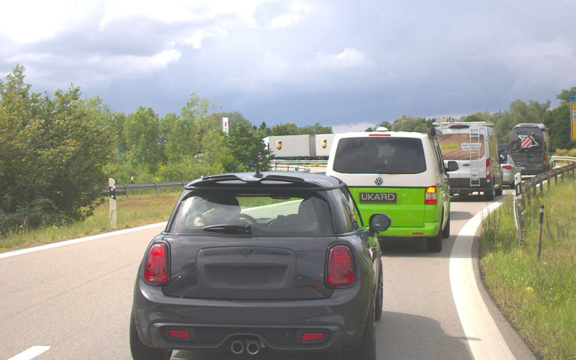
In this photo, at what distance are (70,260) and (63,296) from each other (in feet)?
14.0

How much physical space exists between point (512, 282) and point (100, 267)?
19.1 feet

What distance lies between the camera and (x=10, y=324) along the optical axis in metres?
10.3

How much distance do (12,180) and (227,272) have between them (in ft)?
80.6

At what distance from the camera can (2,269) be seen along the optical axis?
15.2 m

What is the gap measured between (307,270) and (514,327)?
3541 mm

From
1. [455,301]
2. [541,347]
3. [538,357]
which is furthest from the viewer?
[455,301]

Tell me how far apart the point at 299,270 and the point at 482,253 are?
10675mm

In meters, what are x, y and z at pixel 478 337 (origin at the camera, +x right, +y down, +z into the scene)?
(1.64, 1.34, 9.41)

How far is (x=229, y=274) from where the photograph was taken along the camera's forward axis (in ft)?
24.1

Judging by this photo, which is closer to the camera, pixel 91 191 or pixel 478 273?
pixel 478 273

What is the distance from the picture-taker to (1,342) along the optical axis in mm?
9140

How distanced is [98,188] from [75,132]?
1853mm

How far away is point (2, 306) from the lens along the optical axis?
11424 mm

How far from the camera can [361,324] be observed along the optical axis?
7296 millimetres

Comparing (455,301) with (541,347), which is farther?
(455,301)

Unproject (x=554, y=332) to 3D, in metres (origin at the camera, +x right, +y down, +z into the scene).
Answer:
(2.35, 1.33, 9.64)

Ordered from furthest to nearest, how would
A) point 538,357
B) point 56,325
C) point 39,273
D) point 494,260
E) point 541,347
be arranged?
point 494,260 > point 39,273 > point 56,325 > point 541,347 > point 538,357

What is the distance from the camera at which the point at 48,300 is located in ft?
38.9

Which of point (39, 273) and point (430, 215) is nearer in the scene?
point (39, 273)

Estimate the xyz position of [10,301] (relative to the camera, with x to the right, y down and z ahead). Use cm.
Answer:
(-299, 130, 1178)

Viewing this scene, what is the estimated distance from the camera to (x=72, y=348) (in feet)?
29.2

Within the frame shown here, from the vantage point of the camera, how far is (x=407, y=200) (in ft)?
55.1
